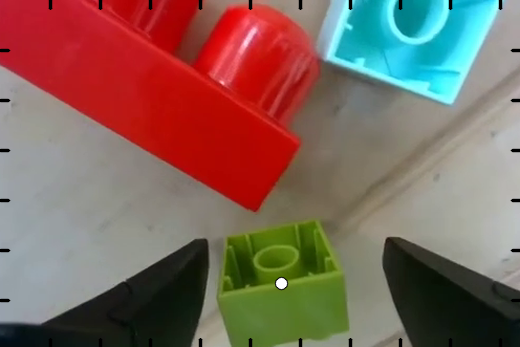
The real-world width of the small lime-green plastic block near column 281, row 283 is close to 0.033 m.
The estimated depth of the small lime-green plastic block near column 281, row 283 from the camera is 0.087 m.
